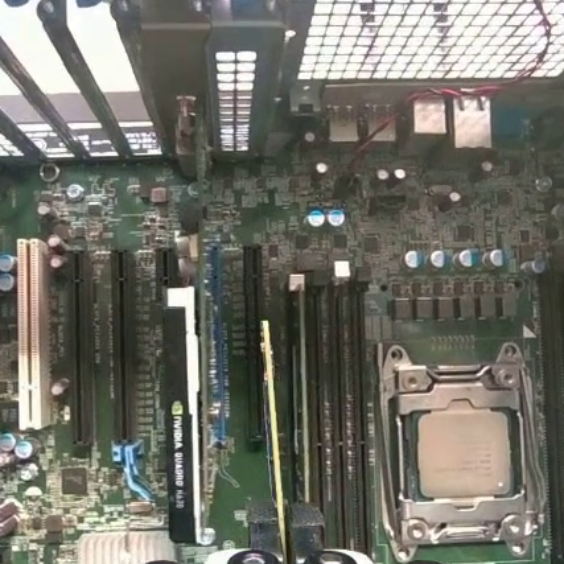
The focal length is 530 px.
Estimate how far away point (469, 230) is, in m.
0.25
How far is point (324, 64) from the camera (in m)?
0.21
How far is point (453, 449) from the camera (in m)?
0.24
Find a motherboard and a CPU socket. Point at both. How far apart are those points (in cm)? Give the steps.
Motherboard: pixel (392, 264), depth: about 25.3 cm
CPU socket: pixel (457, 448), depth: about 24.4 cm
Difference across the image: about 9.1 cm
Depth difference = 25.3 - 24.4 = 0.9 cm
Distance = sqrt(difference across the image^2 + depth difference^2) = sqrt(9.1^2 + 0.9^2) = 9.1 cm
